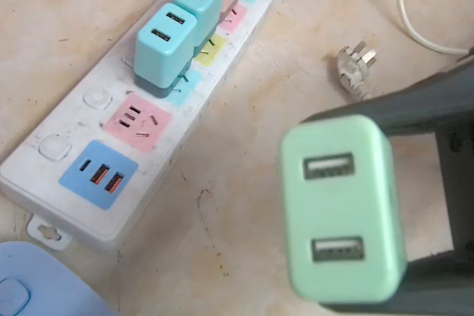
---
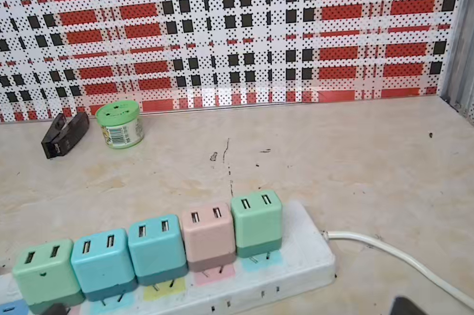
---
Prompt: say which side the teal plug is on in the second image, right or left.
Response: left

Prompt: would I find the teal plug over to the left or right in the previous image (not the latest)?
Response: right

